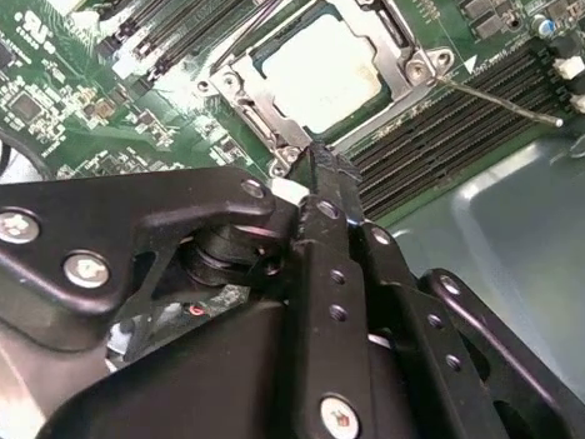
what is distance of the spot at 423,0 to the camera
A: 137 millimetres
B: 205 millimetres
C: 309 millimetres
B

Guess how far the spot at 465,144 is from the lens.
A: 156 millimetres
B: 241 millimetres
B

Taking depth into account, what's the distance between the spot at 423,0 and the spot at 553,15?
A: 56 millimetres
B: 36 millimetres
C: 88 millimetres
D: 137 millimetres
A

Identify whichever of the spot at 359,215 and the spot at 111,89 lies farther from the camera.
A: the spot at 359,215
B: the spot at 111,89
B

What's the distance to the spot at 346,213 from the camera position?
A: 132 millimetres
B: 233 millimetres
A

